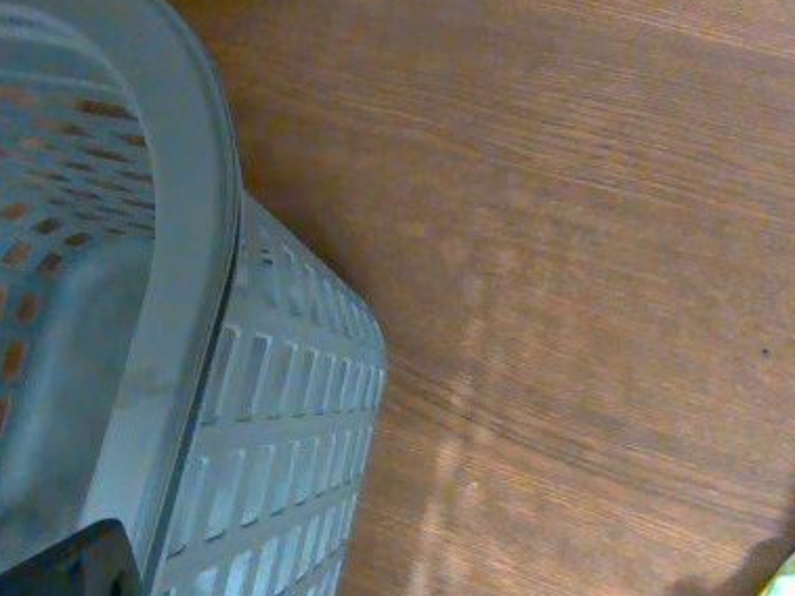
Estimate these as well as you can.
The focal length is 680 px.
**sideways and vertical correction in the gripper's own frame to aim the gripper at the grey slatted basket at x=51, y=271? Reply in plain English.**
The alignment correction needed for the grey slatted basket at x=51, y=271 in the gripper frame is 10.5 inches to the left and 3.5 inches down.

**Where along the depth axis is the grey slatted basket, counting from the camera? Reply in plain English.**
From the viewpoint of this photo, the grey slatted basket is 16.6 inches away.

